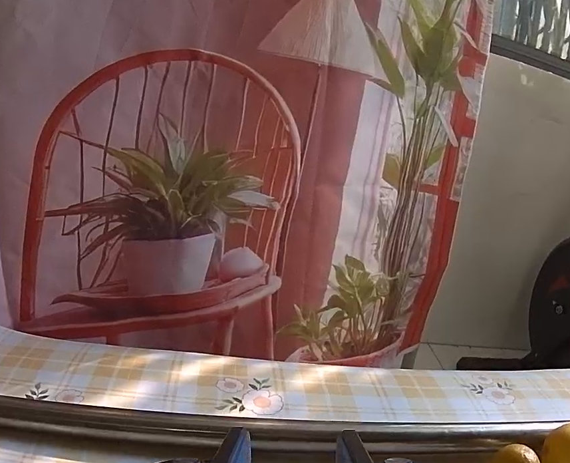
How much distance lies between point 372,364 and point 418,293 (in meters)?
0.193

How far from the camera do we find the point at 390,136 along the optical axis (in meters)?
0.882

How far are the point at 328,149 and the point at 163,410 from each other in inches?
20.44

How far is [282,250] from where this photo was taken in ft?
2.663

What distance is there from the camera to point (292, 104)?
28.42 inches

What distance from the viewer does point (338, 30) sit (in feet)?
2.377

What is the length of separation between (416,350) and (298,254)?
545 millimetres

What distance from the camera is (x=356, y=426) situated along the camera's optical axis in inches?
14.86

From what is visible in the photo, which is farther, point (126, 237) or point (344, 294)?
point (344, 294)

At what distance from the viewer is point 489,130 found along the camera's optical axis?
140.8 centimetres

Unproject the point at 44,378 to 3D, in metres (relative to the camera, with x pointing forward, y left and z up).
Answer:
(0.424, 0.233, -0.133)

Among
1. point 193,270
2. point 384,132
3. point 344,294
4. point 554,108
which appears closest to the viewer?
point 193,270

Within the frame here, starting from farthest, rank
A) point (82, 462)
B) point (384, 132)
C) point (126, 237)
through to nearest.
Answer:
point (384, 132)
point (126, 237)
point (82, 462)

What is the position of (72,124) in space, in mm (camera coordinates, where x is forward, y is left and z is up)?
(531, 242, 131)

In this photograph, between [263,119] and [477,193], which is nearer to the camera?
[263,119]

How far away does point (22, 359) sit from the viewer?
0.450 meters

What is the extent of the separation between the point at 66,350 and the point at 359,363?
68.7 cm

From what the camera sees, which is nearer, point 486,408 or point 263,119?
point 486,408

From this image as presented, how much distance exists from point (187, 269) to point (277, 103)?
268mm

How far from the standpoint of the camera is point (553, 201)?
1477 mm

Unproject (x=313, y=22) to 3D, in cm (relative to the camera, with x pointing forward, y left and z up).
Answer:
(69.3, -4.1, 31.3)

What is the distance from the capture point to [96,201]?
581 mm

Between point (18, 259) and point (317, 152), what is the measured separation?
47.1 centimetres
